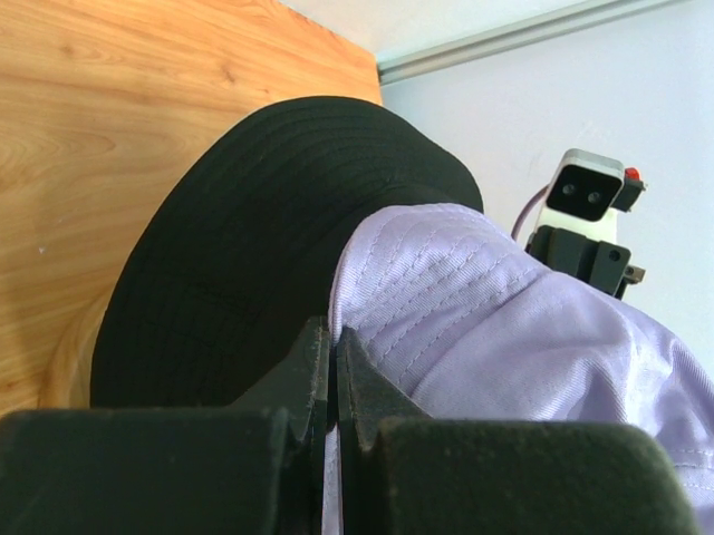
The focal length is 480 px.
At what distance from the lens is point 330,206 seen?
0.175m

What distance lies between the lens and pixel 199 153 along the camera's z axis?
1.143 feet

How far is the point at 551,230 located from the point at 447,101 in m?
0.512

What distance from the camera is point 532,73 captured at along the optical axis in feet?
2.442

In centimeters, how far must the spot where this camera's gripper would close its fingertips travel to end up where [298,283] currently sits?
2.1

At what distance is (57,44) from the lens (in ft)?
0.827

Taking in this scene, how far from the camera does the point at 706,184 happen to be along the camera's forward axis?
27.41 inches

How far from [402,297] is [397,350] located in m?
0.017

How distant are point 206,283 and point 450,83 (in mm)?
732

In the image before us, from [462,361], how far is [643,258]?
2.338ft

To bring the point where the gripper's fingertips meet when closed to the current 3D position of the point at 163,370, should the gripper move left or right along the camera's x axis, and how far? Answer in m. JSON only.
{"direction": "left", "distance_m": 0.055}

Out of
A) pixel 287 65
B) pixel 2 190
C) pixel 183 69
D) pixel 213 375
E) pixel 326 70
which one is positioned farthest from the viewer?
pixel 326 70

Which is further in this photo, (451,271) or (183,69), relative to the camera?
(183,69)

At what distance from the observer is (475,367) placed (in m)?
0.156

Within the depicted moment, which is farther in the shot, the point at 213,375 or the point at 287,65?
the point at 287,65

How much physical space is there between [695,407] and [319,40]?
20.22 inches

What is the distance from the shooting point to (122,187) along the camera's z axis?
0.282 m

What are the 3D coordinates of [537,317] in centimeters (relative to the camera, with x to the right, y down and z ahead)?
(6.1, 1.7, 16.7)

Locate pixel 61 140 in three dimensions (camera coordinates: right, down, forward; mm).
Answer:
(-158, -68, 249)

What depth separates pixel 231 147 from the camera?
0.164 metres

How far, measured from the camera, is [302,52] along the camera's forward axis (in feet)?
1.702

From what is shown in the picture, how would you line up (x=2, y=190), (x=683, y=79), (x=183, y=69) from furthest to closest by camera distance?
(x=683, y=79) > (x=183, y=69) > (x=2, y=190)

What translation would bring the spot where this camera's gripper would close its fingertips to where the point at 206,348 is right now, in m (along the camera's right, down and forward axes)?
(-0.041, 0.006, 0.005)

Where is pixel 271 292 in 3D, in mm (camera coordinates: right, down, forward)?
(-29, 8, 159)

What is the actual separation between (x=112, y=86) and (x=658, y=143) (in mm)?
722

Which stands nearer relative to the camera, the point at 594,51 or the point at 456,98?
the point at 594,51

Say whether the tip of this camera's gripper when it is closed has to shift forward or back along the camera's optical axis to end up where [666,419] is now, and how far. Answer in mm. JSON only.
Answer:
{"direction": "forward", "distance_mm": 50}
